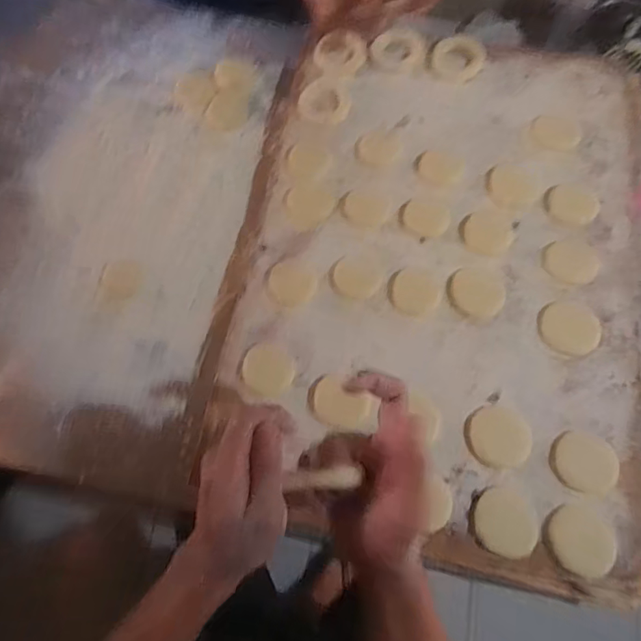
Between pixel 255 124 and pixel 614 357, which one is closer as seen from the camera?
pixel 614 357

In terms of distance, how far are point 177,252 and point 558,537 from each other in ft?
1.573

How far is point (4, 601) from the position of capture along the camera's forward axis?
1451mm

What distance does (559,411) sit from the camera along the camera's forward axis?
0.523 m

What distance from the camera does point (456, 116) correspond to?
0.614 m

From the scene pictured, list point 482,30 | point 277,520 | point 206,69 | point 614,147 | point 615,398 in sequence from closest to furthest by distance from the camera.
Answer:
point 277,520
point 615,398
point 614,147
point 206,69
point 482,30

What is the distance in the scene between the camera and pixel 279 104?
2.182ft

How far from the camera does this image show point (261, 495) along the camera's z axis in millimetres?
362

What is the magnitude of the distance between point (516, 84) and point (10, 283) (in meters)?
0.655

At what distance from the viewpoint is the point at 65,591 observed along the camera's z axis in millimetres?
1556

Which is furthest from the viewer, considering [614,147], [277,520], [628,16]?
[628,16]

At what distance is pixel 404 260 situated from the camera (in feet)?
1.854

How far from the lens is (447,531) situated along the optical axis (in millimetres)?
492

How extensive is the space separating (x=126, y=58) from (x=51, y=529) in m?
1.304

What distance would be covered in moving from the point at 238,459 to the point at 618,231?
1.567 feet

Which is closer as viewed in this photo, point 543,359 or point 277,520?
point 277,520

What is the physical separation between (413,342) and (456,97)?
0.319 m

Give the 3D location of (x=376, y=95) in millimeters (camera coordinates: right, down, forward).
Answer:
(71, -283, 625)

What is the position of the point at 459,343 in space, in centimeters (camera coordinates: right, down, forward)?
(14.3, 2.1, 54.3)

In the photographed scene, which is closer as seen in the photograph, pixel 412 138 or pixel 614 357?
pixel 614 357

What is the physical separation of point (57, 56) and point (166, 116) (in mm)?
190

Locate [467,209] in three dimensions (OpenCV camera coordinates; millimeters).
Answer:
(168, -128, 582)

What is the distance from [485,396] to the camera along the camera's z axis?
52.4cm
